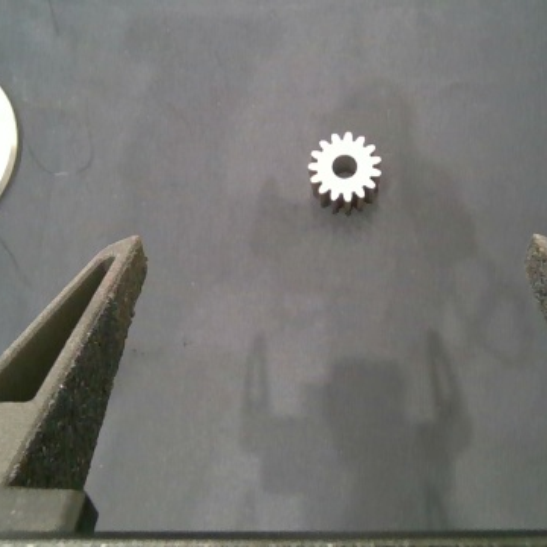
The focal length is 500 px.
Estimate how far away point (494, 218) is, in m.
0.296
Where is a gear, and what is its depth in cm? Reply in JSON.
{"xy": [345, 173], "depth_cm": 29.8}
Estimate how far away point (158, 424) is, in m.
0.297
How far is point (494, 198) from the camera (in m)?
0.298
